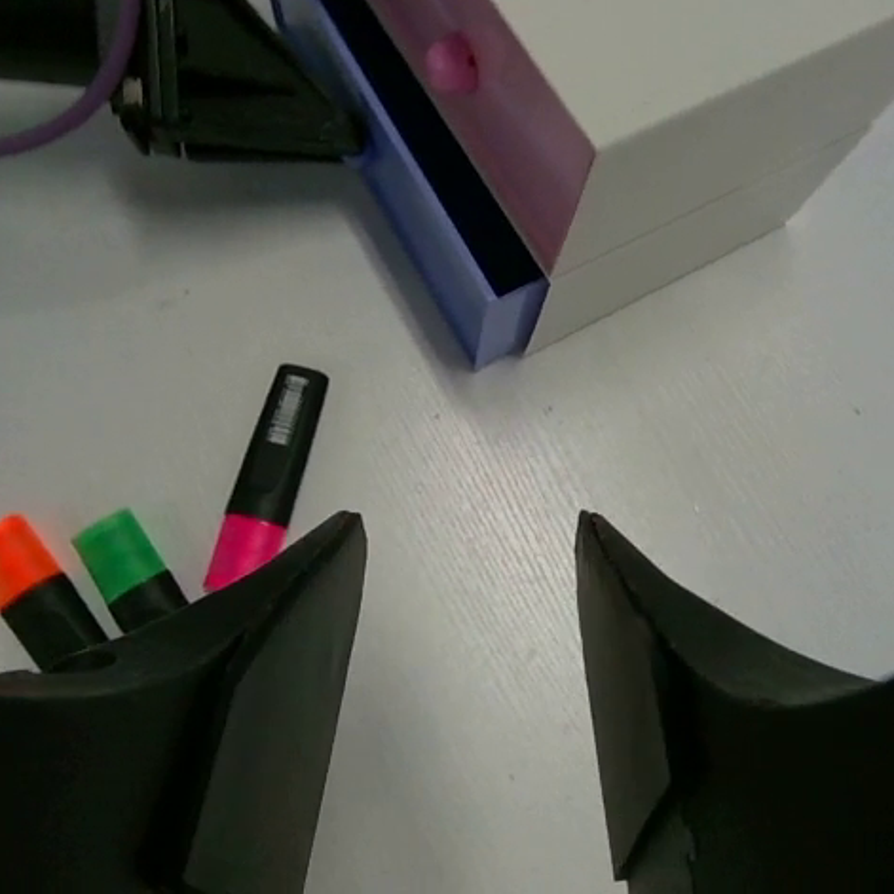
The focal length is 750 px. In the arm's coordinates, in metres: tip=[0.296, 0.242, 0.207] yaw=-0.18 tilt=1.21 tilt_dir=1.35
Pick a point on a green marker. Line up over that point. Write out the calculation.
Green marker: pixel (139, 589)
Where the gripper would land: (442, 622)
Error right in the picture ≈ -0.125 m
Error up in the picture ≈ 0.009 m
Picture right, in the arm's axes = (cos(yaw), sin(yaw)) = (cos(-0.18), sin(-0.18)) = (0.984, -0.179)
Picture up, in the arm's axes = (-sin(yaw), cos(yaw)) = (0.179, 0.984)
Move = error right × picture right + error up × picture up = -0.125 × (0.984, -0.179) + 0.009 × (0.179, 0.984) = (-0.121, 0.031) m
New position = tip + move = (0.296, 0.242) + (-0.121, 0.031) = (0.175, 0.273) m
Length of the move = √((-0.121)² + 0.031²) = 0.125 m
Lined up to begin with (within 0.02 m)? 0.125 ≥ 0.02, so no
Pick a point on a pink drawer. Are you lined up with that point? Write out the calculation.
Pink drawer: pixel (513, 126)
Where the gripper would land: (442, 622)
Error right in the picture ≈ 0.015 m
Error up in the picture ≈ 0.152 m
Picture right, in the arm's axes = (cos(yaw), sin(yaw)) = (cos(-0.18), sin(-0.18)) = (0.984, -0.179)
Picture up, in the arm's axes = (-sin(yaw), cos(yaw)) = (0.179, 0.984)
Move = error right × picture right + error up × picture up = 0.015 × (0.984, -0.179) + 0.152 × (0.179, 0.984) = (0.042, 0.147) m
New position = tip + move = (0.296, 0.242) + (0.042, 0.147) = (0.338, 0.389) m
Length of the move = √(0.042² + 0.147²) = 0.153 m
Lined up (within 0.02 m)? 0.153 ≥ 0.02, so no
